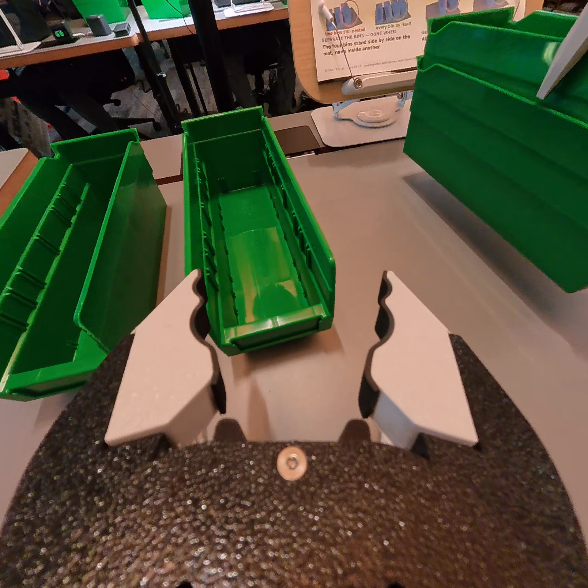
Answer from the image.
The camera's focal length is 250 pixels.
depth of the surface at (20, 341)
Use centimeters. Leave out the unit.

21.2

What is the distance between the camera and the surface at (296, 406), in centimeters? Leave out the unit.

21.6

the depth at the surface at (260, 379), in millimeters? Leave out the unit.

231

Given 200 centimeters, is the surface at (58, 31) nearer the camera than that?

yes

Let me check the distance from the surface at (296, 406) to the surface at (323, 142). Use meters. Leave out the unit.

0.453

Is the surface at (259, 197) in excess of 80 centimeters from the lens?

no

